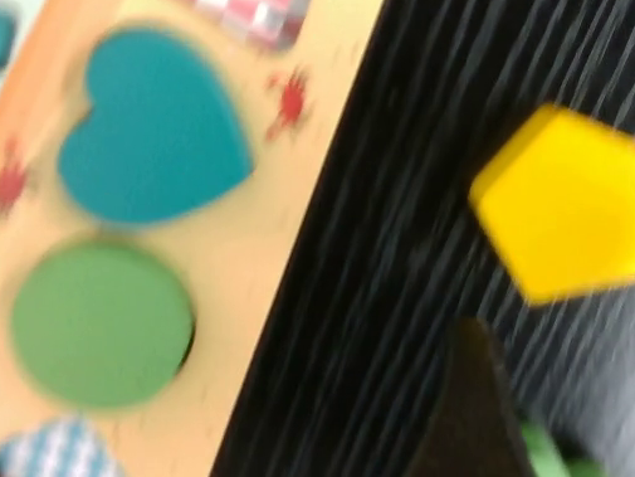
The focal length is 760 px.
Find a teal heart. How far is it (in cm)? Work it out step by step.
Pixel: (151, 130)
Opposite edges: (100, 43), (182, 214)
Size in pixels = √((182 - 100)² + (214 - 43)²) = 190 px
Physical size ≈ 3.5 cm
Distance = focal length × physical size / size in pixels = 760 × 3.5 / 190 = 14.0 cm
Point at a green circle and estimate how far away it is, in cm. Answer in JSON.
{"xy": [98, 320], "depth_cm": 15.3}
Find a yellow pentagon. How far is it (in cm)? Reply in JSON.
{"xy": [575, 204], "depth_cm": 14.2}
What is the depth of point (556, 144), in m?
0.140
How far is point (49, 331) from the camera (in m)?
0.154
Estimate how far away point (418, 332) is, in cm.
16.5
